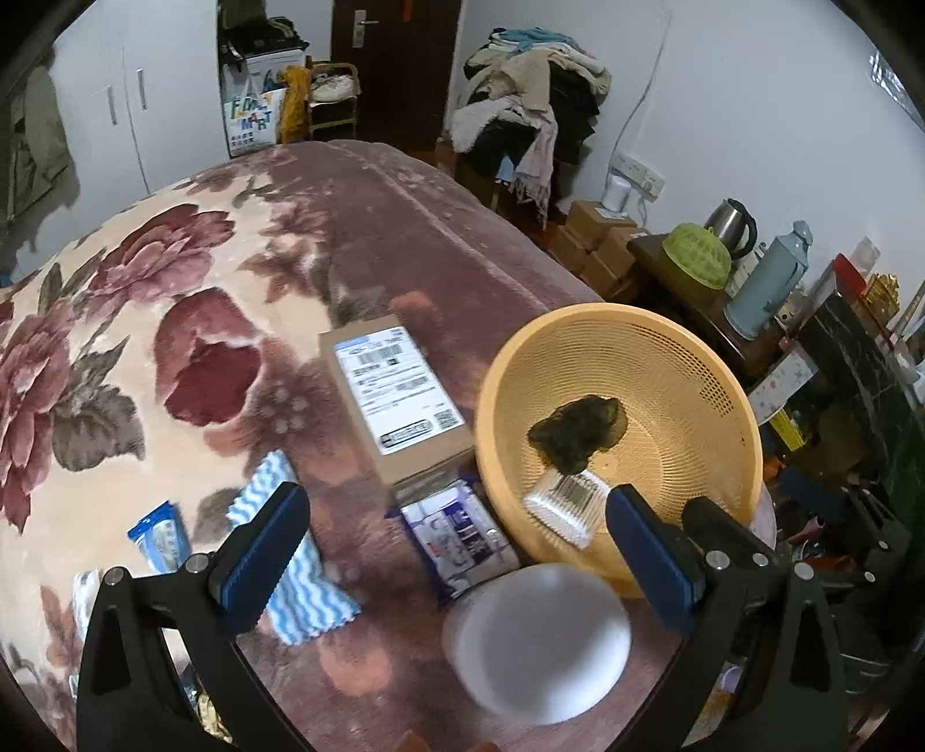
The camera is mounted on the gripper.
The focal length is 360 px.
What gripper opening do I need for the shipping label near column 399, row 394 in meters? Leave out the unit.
0.075

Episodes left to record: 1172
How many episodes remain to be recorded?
1172 episodes

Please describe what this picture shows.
The picture shows a bedroom seen from above a gripper, with a floral-patterned bed holding a cardboard box, packets, a striped cloth, a white round object and a perforated basket, while a pile of clothes and a cluttered side table stand beyond it.

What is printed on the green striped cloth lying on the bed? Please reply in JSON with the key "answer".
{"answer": "The striped cloth on the bed is blue and white, not green; its pattern consists of wavy stripes."}

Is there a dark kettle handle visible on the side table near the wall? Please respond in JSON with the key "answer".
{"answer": "yes"}

